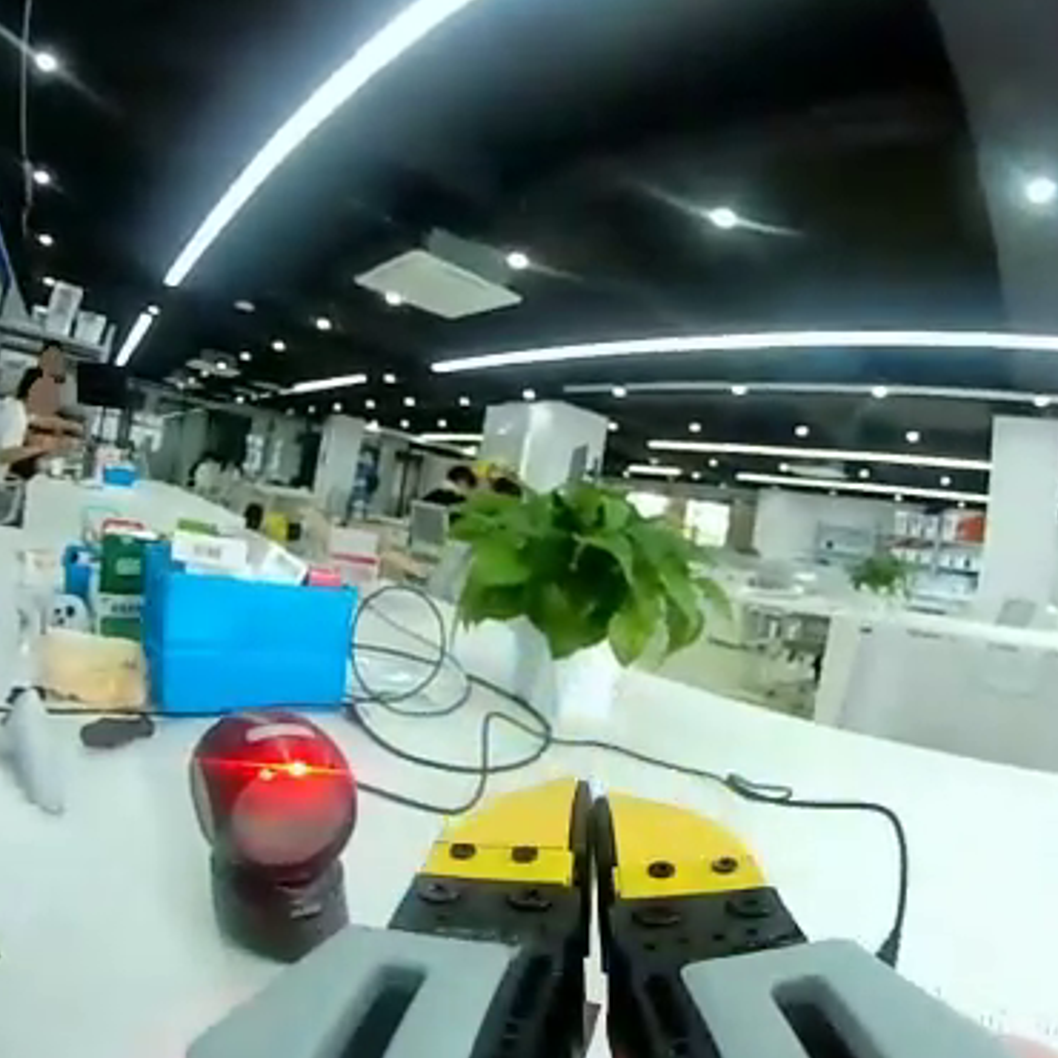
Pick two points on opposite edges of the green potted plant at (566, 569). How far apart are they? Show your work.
Physical size ~ 24.8 cm
Opposite edges: (506, 495), (637, 657)
Size in the image = sqrt((637 - 506)**2 + (657 - 495)**2) = 208 px
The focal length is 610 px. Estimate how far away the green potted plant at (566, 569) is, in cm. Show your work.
Depth = focal length * physical size / size in the image = 610 * 24.8 / 208 = 72.7 cm
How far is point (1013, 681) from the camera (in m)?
0.78
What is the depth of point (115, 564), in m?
0.54
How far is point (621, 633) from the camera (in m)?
0.69
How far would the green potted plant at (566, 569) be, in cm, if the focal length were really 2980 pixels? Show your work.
Depth = focal length * physical size / size in the image = 2980 * 24.8 / 208 = 355.3 cm
